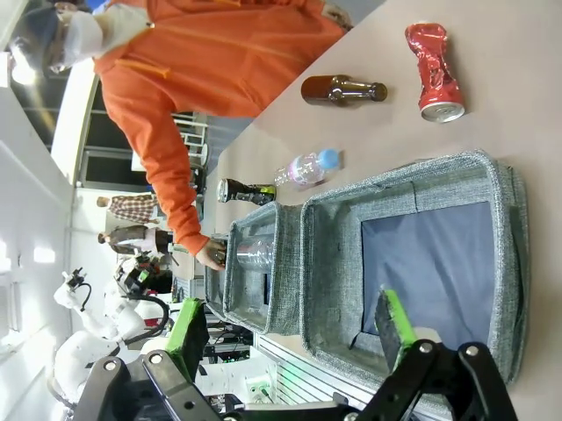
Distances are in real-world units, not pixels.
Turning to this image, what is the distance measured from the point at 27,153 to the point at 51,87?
86.06 inches

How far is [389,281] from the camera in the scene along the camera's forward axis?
1.289ft

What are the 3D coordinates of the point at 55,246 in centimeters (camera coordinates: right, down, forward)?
(-334.5, 44.5, 387.5)

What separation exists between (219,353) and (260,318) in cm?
188.1

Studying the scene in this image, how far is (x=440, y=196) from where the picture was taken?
0.323m

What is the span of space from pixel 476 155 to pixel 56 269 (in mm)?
5066

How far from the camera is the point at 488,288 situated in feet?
0.872

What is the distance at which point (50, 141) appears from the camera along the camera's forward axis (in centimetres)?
428.8

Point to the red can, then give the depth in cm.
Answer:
[433,72], 29.9 cm

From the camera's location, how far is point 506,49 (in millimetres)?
244

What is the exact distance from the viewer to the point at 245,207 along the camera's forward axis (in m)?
0.915

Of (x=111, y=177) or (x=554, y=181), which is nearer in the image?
(x=554, y=181)

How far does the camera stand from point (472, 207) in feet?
0.949

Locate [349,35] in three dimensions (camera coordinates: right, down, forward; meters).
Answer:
(0.122, -0.328, 0.502)

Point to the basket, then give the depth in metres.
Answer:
(405, 180), 0.308 metres

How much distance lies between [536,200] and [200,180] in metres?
5.146

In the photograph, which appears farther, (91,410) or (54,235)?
(54,235)

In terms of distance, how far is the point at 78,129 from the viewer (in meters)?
4.642

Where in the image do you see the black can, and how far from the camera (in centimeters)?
[246, 191], 71.7 centimeters

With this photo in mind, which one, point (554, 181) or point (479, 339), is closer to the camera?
point (554, 181)
